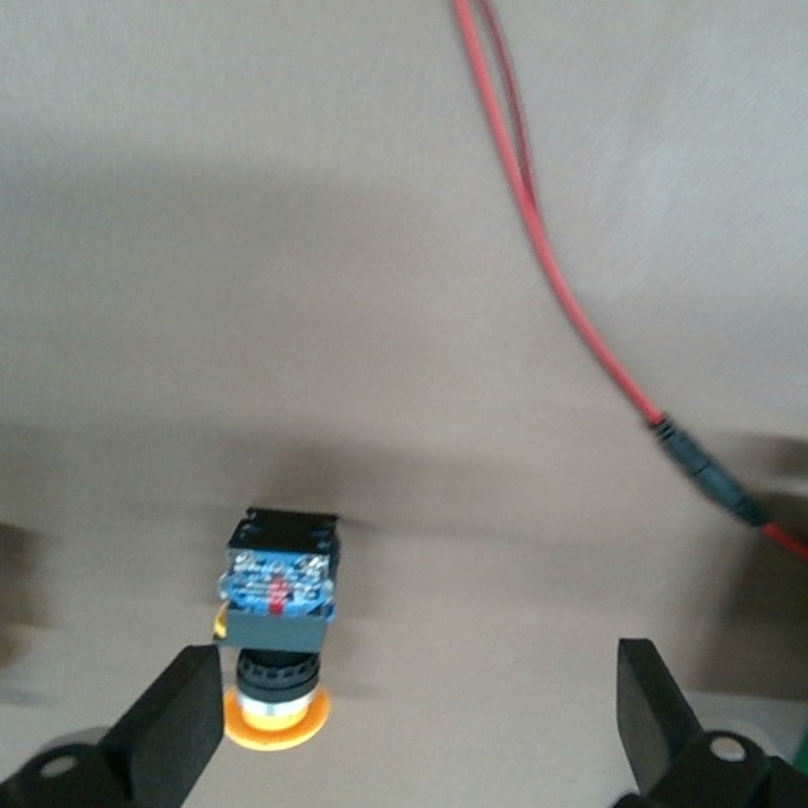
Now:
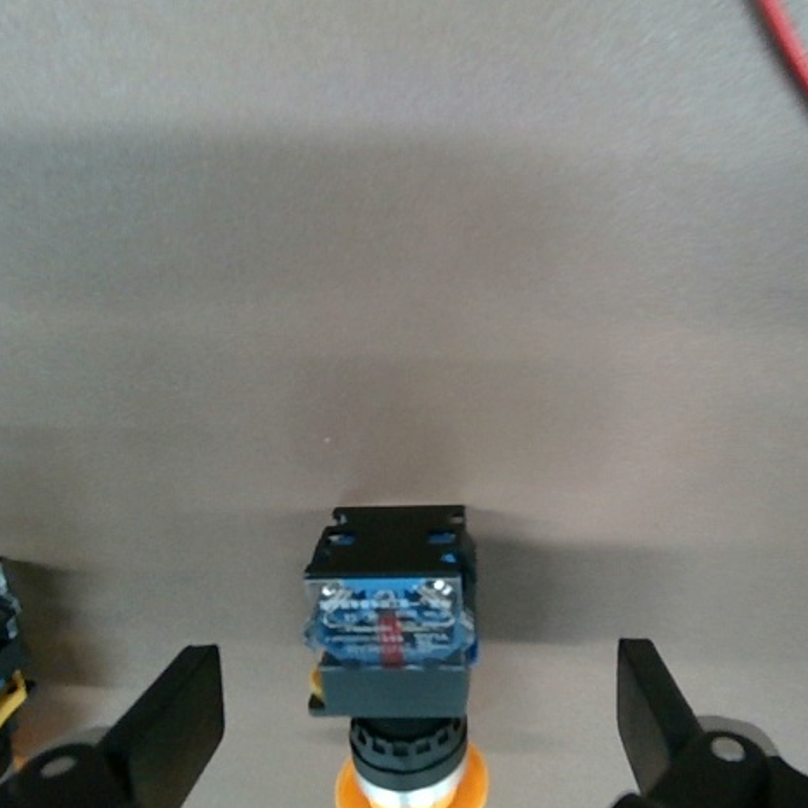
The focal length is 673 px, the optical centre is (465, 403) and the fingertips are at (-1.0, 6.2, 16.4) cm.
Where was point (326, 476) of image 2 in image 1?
[242, 486]
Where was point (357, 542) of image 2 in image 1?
[262, 530]
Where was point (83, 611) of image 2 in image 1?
[43, 566]
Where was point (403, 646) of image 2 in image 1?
[284, 599]
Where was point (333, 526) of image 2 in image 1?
[246, 519]
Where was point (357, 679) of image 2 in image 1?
[251, 620]
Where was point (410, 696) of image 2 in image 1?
[285, 635]
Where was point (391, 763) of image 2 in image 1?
[265, 683]
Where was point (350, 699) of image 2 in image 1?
[243, 634]
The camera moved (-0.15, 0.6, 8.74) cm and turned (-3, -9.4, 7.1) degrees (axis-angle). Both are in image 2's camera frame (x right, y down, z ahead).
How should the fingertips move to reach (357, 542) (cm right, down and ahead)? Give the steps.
Same point in image 1: (262, 530)
Lens distortion: small
Without the rotation = (262, 530) rotated by (3, 9.4, -7.1) degrees = (393, 507)
Disparity in x = 393 - 357 = 36 px
Pixels from centre = 393 - 465 = -72 px
Depth = (focal length · move right - pixels from centre · move ahead) / disparity = (673 · (-0.15) - (-72) · 8.74) / 36 = (-100.95 - (-629.28)) / 36 = 528.33 / 36 = 14.7 cm
Right of the camera = (x - centre x) · depth / focal length = (357 - 465) · 14.7 / 673 = -2.4 cm
Down from the camera = (y - centre y) · depth / focal length = (542 - 403) · 14.7 / 673 = 3.0 cm
From the fingertips = (right, down, depth) - fingertips = (-2.4, 3.0, 14.7) - (-1.0, 6.2, 16.4) = (-1.4, -3.2, -1.7) cm
Would closing now pinch that exact spot? no
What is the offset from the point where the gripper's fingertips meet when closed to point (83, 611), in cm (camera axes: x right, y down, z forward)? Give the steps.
Same point in image 1: (43, 566)
Lens distortion: small
Without the rotation = (43, 566) rotated by (3, 9.4, -7.1) degrees = (206, 557)
Disparity in x = 206 - 83 = 123 px
Pixels from centre = 206 - 465 = -259 px
Depth = (focal length · move right - pixels from centre · move ahead) / disparity = (673 · (-0.15) - (-259) · 8.74) / 123 = (-100.95 - (-2263.66)) / 123 = 2162.71 / 123 = 17.6 cm
Right of the camera = (x - centre x) · depth / focal length = (83 - 465) · 17.6 / 673 = -10.0 cm
Down from the camera = (y - centre y) · depth / focal length = (611 - 403) · 17.6 / 673 = 5.4 cm
From the fingertips = (right, down, depth) - fingertips = (-10.0, 5.4, 17.6) - (-1.0, 6.2, 16.4) = (-9.0, -0.8, 1.2) cm
Would closing now pinch that exact spot? no
